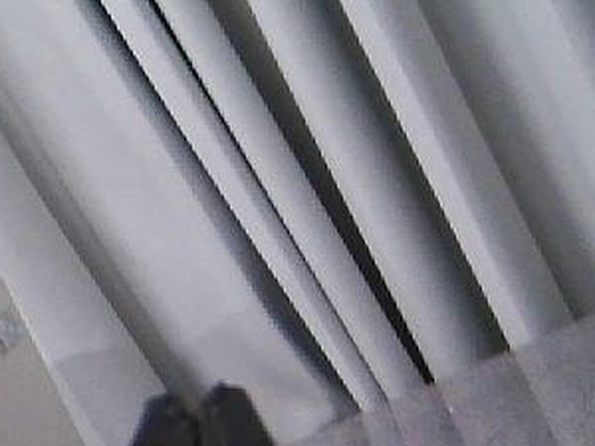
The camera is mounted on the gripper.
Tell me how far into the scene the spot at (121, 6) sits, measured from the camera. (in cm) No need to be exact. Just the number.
68

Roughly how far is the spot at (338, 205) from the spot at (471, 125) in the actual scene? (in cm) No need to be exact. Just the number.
11

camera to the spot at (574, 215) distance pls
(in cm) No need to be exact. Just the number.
72

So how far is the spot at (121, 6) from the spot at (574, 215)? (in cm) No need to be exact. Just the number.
35

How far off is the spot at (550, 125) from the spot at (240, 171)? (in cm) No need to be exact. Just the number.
22

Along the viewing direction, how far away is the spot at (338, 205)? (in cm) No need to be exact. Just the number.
70

